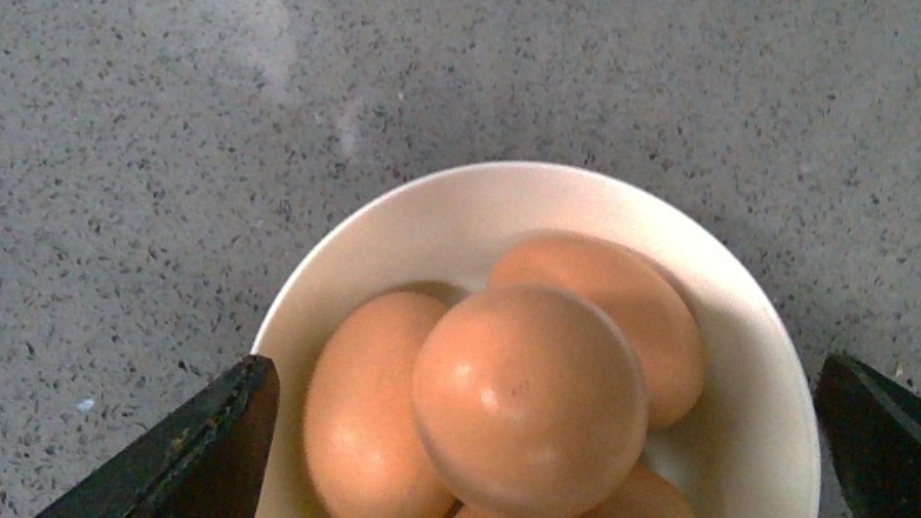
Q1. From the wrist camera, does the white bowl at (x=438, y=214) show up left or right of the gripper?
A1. Left

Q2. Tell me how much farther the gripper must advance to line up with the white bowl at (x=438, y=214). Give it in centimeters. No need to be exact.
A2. 6 cm

